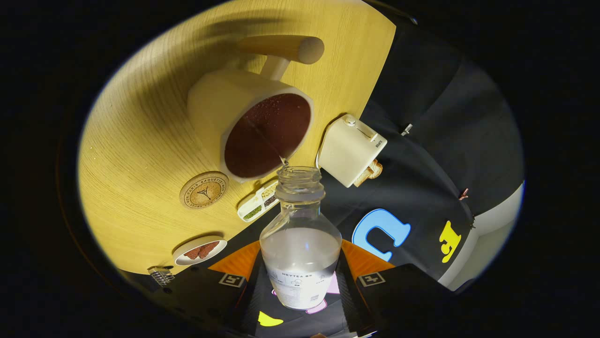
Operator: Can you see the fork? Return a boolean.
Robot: False
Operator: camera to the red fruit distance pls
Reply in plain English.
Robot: I can't see the red fruit here.
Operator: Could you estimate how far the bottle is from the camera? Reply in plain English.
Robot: Close to 4 in.
